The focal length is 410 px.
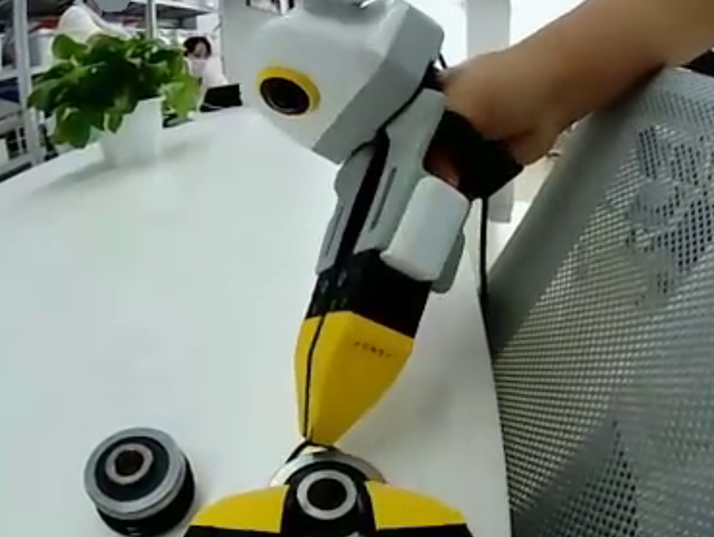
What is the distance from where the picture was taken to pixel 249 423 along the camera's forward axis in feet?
0.556

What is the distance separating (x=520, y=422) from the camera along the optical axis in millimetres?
192

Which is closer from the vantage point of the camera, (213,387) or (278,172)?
(213,387)

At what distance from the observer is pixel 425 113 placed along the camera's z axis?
0.139 metres

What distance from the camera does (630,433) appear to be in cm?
13.0

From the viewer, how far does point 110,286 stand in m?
0.279

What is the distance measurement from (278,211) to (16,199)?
0.627 meters

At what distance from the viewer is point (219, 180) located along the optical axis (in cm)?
54.2

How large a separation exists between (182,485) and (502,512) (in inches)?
4.75

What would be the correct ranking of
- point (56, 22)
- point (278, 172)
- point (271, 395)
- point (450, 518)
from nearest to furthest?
point (450, 518), point (271, 395), point (278, 172), point (56, 22)

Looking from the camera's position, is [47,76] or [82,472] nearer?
[82,472]

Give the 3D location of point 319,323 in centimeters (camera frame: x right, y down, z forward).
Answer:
(-1.4, 2.1, 15.4)

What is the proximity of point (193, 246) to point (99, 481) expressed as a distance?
0.838 ft

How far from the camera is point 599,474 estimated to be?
0.429ft

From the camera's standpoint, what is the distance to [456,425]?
169 millimetres

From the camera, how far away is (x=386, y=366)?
13.2 cm

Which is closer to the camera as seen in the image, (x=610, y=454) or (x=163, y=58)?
(x=610, y=454)

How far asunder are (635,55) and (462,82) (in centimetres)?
11.5

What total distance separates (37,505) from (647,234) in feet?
1.016

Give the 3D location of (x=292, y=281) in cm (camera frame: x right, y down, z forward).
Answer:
(-4.5, 0.9, 28.5)

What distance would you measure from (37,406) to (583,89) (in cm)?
34.4

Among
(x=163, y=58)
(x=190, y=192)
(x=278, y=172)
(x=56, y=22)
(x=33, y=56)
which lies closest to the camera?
(x=190, y=192)

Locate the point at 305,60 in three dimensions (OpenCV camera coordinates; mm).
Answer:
(-19, -81, 144)
